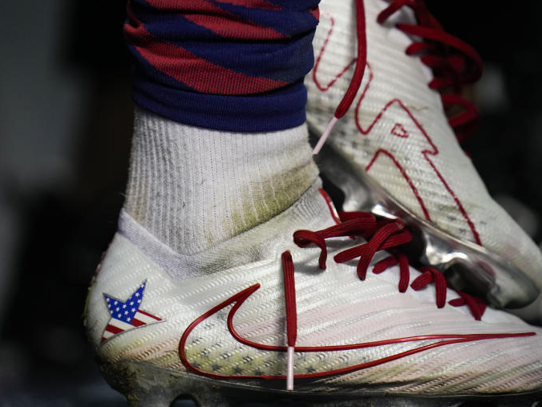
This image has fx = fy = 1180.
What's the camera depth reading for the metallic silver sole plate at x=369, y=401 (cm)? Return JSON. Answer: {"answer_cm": 63}
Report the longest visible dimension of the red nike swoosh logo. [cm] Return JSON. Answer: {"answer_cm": 19}
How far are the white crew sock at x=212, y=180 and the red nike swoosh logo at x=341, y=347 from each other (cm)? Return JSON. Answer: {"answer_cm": 11}
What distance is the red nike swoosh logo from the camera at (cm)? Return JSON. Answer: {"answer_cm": 62}
